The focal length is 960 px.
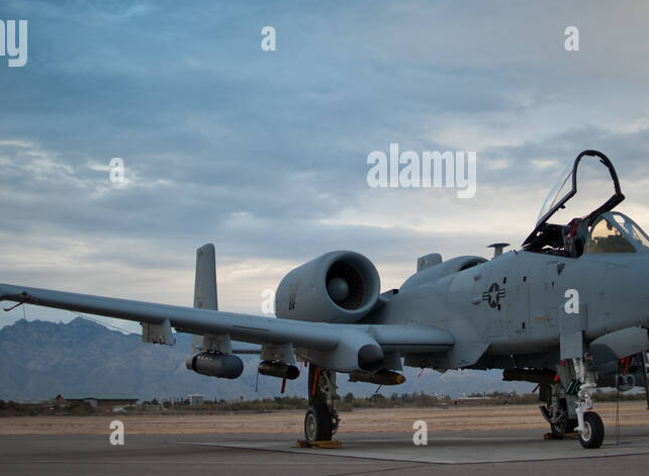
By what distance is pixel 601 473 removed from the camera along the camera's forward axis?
11984 millimetres

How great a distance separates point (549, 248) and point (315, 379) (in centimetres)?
607

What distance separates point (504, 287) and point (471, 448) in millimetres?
3595

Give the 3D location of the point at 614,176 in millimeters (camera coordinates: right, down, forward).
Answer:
(5830, -1235, 18844)

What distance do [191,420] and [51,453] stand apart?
2988cm

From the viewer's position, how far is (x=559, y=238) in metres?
19.6

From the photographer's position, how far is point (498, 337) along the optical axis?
2047 centimetres

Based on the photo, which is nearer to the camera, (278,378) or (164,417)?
(278,378)

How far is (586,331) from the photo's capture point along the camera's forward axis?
18105 millimetres

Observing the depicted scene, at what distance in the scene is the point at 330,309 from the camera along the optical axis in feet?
77.0

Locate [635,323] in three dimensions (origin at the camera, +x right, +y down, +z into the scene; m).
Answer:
(5.68, 1.58, 17.11)

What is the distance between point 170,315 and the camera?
63.7ft

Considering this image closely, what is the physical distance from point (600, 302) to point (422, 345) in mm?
4812

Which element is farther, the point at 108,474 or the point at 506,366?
the point at 506,366

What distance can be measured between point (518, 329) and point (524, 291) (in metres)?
0.82

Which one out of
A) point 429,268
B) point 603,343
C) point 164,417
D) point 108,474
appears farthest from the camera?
point 164,417

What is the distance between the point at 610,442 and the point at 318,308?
7.67m

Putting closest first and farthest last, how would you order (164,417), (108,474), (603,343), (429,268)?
(108,474)
(603,343)
(429,268)
(164,417)

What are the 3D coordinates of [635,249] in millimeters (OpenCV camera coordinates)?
(5985, 224, 18009)

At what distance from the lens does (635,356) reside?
17517mm

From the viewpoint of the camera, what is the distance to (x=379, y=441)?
24699 mm

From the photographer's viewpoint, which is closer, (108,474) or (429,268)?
(108,474)

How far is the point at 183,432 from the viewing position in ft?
113
